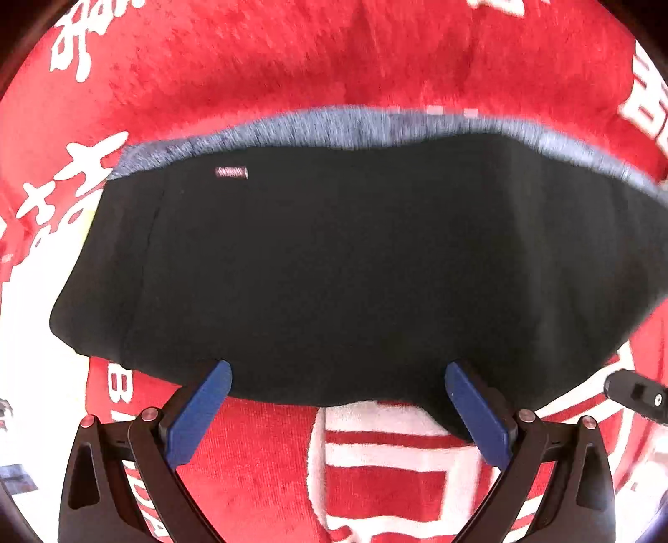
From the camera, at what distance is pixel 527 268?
0.12 m

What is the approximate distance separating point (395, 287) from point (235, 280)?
8.5 cm

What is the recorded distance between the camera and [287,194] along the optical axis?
0.468 feet

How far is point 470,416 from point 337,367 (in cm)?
6.5

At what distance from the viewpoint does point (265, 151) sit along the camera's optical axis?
6.12 inches

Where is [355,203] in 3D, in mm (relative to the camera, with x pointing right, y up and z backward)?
(11, 43, -138)

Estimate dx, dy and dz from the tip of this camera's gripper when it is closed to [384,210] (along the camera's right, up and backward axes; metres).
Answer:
(0.027, 0.074, -0.006)

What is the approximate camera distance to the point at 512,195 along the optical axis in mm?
131

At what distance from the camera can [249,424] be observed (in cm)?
12.3

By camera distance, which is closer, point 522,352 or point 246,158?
point 522,352

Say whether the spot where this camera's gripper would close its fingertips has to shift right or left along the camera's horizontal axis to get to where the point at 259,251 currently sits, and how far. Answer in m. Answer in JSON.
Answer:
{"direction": "left", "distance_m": 0.042}

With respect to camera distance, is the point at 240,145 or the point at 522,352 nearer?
the point at 522,352

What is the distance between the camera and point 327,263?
0.434 feet

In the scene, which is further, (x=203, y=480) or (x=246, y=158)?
(x=246, y=158)

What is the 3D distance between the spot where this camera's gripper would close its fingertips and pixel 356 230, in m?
0.06

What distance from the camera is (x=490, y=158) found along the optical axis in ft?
0.46

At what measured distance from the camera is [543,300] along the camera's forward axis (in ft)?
0.38

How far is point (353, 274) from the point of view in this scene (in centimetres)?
13.0

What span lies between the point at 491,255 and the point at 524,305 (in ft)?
0.11

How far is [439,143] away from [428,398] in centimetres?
15.8

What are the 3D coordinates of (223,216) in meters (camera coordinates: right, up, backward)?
(-0.069, 0.041, -0.145)

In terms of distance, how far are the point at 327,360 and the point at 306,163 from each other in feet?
0.38

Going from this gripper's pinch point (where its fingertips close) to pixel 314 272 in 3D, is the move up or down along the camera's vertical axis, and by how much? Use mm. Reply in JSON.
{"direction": "up", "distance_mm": 40}

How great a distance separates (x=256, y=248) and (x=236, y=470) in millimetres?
132

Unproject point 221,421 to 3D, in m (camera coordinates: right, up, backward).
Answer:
(-0.065, -0.079, -0.122)
